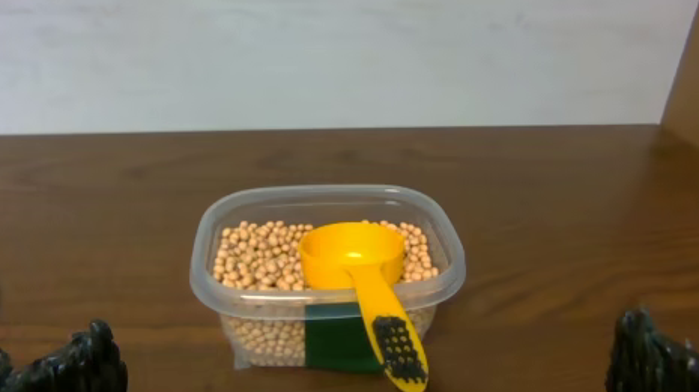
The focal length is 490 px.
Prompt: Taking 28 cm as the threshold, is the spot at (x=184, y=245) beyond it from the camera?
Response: yes

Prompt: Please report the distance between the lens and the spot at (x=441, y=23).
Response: 58.4 cm

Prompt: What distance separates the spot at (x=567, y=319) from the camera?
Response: 34.3 cm

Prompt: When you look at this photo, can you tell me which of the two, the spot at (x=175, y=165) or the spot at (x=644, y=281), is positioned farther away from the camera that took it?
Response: the spot at (x=175, y=165)

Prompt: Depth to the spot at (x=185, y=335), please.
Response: 32.6 cm

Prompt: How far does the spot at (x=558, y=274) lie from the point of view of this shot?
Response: 38.6 cm

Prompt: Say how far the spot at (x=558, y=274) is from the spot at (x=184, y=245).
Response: 30.6 cm

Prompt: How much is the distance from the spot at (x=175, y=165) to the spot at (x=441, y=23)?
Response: 35.0 cm

